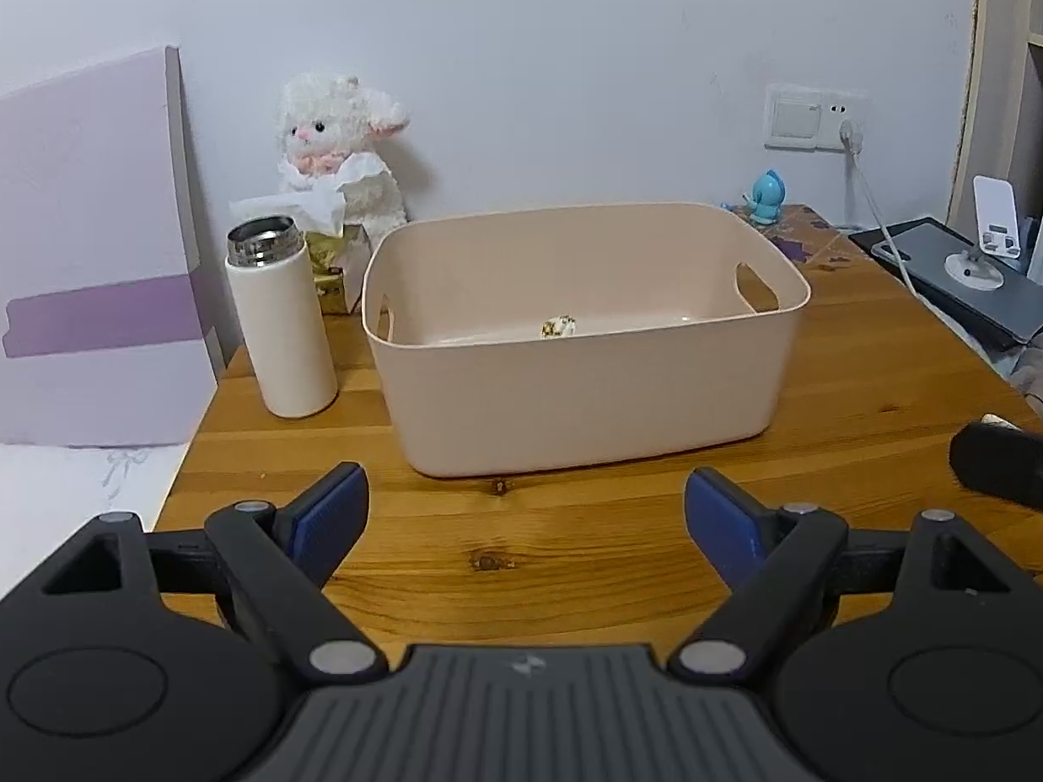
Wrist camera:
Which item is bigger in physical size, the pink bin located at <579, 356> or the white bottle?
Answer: pink bin
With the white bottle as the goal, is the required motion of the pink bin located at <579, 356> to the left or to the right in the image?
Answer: left
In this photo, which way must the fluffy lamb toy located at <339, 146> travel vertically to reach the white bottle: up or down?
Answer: down
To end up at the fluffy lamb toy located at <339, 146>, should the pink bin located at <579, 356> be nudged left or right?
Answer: left
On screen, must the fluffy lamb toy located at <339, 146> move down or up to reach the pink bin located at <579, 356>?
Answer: down
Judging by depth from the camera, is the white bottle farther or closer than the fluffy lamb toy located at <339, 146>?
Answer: closer
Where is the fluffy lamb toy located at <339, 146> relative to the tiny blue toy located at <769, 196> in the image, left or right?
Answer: left
